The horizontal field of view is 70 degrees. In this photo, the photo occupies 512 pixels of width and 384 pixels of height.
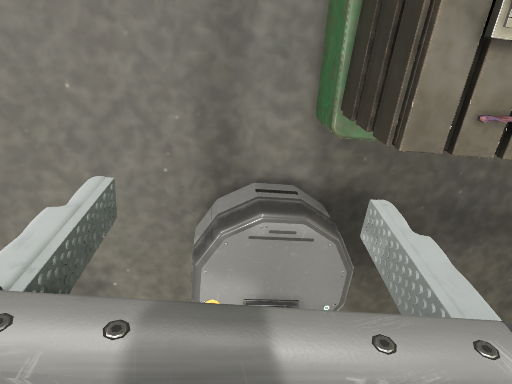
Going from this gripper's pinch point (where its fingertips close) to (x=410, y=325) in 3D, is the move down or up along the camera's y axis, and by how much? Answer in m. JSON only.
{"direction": "down", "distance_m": 0.020}

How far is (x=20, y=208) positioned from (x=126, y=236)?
1.155 feet

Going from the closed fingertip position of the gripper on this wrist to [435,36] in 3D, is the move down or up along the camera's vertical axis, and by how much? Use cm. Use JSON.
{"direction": "up", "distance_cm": 26.2}

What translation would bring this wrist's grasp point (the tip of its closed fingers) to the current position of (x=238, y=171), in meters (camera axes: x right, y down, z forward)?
(-0.054, -0.077, 1.087)

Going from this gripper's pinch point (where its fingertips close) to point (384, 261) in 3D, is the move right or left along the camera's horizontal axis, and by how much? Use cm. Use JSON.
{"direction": "right", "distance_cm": 5.5}

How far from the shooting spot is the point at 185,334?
0.221 feet

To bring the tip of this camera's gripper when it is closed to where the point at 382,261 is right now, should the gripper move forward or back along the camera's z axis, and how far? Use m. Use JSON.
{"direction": "back", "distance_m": 0.019}

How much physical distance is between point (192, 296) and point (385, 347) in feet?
3.696

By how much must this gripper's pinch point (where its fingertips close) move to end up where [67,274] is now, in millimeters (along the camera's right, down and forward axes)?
(-54, 19, -48)

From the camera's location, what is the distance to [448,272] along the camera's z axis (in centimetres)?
11.7

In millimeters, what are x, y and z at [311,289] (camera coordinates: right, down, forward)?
(177, 310, 1163)

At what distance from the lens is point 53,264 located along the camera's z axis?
106 mm

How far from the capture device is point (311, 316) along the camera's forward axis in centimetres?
7.5

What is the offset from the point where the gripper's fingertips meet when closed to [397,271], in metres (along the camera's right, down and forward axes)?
(0.057, 0.021, -0.032)

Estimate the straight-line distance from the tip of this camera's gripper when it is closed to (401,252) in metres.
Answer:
0.068

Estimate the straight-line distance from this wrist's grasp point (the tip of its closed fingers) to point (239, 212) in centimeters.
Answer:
93.3

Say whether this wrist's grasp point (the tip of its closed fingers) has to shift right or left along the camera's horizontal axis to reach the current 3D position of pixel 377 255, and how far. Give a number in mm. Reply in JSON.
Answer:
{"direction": "right", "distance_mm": 55}

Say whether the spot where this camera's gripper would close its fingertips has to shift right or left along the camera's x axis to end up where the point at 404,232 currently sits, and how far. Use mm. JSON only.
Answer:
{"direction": "right", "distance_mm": 61}

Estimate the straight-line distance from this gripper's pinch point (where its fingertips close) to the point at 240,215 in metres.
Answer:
0.915

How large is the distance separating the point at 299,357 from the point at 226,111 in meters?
1.138
